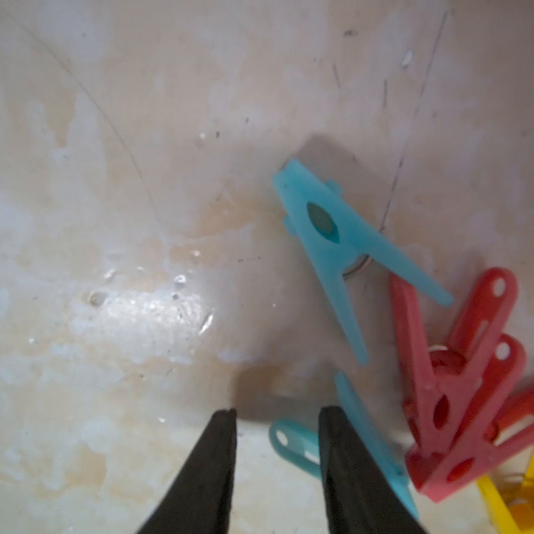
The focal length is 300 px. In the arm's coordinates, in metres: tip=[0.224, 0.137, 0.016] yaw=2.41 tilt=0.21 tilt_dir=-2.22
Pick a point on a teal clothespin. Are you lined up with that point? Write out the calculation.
Teal clothespin: pixel (299, 451)
Going straight down, the gripper lands at: (288, 412)
Gap right in the image: about 0.004 m
Gap up in the image: about -0.015 m
Image right, in the arm's axes = (cos(yaw), sin(yaw)) = (cos(2.41), sin(2.41)) = (-0.744, 0.668)
Image up, in the arm's axes = (-sin(yaw), cos(yaw)) = (-0.668, -0.744)
Move = gap right * image right + gap up * image up = 0.004 * (-0.744, 0.668) + (-0.015) * (-0.668, -0.744) = (0.007, 0.014) m
Target = tip + move = (0.224, 0.137) + (0.007, 0.014) = (0.231, 0.151) m
Length of the move = sqrt(0.007^2 + 0.014^2) = 0.016 m
Lined up (within 0.02 m)? 0.016 < 0.02, so yes
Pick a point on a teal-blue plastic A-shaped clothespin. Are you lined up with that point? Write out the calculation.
Teal-blue plastic A-shaped clothespin: pixel (338, 243)
Going straight down, the gripper lands at: (288, 412)
Gap right in the image: about 0.011 m
Gap up in the image: about 0.058 m
Image right, in the arm's axes = (cos(yaw), sin(yaw)) = (cos(2.41), sin(2.41)) = (-0.744, 0.668)
Image up, in the arm's axes = (-sin(yaw), cos(yaw)) = (-0.668, -0.744)
Move = gap right * image right + gap up * image up = 0.011 * (-0.744, 0.668) + 0.058 * (-0.668, -0.744) = (-0.047, -0.036) m
Target = tip + move = (0.224, 0.137) + (-0.047, -0.036) = (0.177, 0.101) m
Length of the move = sqrt((-0.047)^2 + (-0.036)^2) = 0.059 m
Lined up (within 0.02 m)? 0.059 >= 0.02, so no
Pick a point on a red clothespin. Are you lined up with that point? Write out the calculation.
Red clothespin: pixel (459, 381)
Going straight down, the gripper lands at: (288, 412)
Gap right in the image: about 0.049 m
Gap up in the image: about 0.021 m
Image right, in the arm's axes = (cos(yaw), sin(yaw)) = (cos(2.41), sin(2.41)) = (-0.744, 0.668)
Image up, in the arm's axes = (-sin(yaw), cos(yaw)) = (-0.668, -0.744)
Move = gap right * image right + gap up * image up = 0.049 * (-0.744, 0.668) + 0.021 * (-0.668, -0.744) = (-0.050, 0.017) m
Target = tip + move = (0.224, 0.137) + (-0.050, 0.017) = (0.174, 0.154) m
Length of the move = sqrt((-0.050)^2 + 0.017^2) = 0.053 m
Lined up (within 0.02 m)? 0.053 >= 0.02, so no
